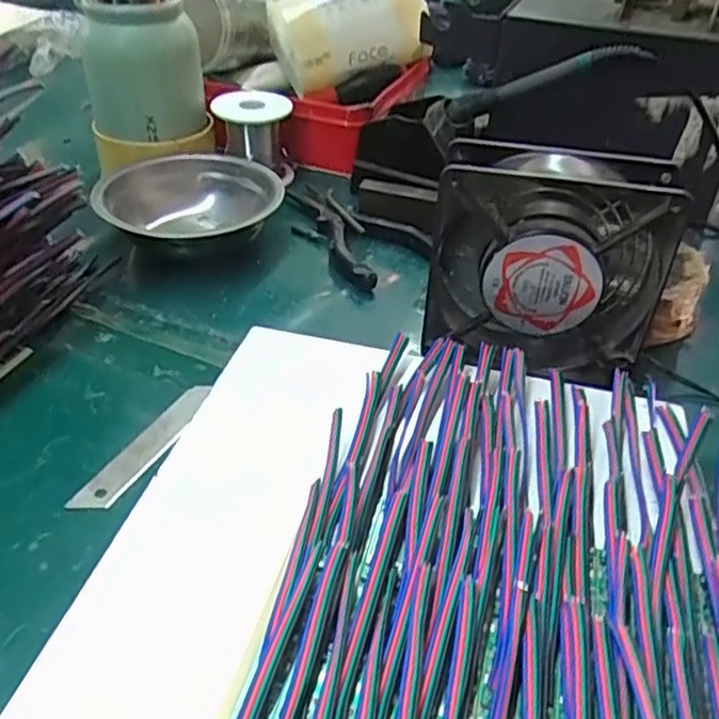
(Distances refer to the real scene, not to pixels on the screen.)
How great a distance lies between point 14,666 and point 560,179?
31.1 cm

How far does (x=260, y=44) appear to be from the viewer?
2.206 feet

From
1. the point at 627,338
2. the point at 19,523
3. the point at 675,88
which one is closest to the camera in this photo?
the point at 19,523

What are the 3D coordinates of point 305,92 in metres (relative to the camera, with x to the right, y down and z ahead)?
(-0.050, -0.247, 0.640)

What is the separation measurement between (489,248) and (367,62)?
0.353 meters

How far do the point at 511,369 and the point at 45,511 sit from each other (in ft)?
0.736

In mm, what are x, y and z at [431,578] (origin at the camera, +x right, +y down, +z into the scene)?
(26, 78, 246)

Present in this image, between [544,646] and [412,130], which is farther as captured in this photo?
[412,130]

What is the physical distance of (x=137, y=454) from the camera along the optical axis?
13.42 inches

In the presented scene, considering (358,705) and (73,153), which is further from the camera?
(73,153)

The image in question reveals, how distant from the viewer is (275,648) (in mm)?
228

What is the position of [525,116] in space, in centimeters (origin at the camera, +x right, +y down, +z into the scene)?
(13.2, -19.4, 55.2)

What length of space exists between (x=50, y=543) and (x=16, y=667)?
5.6cm

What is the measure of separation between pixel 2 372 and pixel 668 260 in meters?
0.359

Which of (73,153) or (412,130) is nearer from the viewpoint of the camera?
(412,130)

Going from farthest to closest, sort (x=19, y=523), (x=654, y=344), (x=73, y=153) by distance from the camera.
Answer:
1. (x=73, y=153)
2. (x=654, y=344)
3. (x=19, y=523)

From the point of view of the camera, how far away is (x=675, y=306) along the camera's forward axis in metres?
0.411

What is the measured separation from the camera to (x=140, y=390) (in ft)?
1.235

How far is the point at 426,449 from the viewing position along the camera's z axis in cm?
29.4

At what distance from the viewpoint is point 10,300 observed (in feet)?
1.311

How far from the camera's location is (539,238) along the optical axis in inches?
13.82

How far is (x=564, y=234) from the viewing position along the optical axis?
35.0 centimetres

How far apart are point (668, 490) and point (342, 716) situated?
15.1 centimetres
